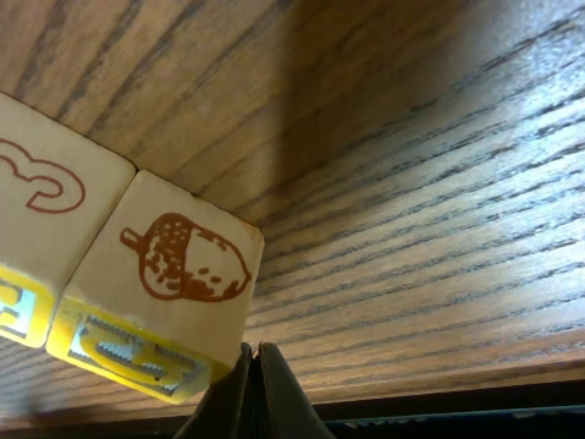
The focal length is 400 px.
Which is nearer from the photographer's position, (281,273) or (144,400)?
(281,273)

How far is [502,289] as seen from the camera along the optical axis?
0.288 feet

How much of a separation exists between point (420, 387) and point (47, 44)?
0.427ft

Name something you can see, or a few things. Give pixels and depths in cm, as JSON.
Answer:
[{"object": "acorn block", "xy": [186, 263], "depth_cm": 7.4}]

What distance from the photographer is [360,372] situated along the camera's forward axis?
12.5 centimetres

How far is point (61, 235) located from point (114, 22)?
0.036 meters

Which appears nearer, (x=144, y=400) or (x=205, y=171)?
(x=205, y=171)

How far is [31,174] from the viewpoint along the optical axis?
0.066 meters

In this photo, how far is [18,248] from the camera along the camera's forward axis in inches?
2.38

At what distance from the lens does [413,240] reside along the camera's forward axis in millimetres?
81

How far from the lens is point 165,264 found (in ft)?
0.236

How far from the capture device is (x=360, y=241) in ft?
0.273

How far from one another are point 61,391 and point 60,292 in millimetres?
178

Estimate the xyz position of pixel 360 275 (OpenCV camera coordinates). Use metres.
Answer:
(0.015, 0.013, 0.091)

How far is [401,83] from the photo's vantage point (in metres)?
0.059

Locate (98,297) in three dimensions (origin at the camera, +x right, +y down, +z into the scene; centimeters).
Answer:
(-3.3, 1.3, 6.3)

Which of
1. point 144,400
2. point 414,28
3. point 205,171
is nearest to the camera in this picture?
point 414,28

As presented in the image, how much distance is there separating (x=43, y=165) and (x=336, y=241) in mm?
59
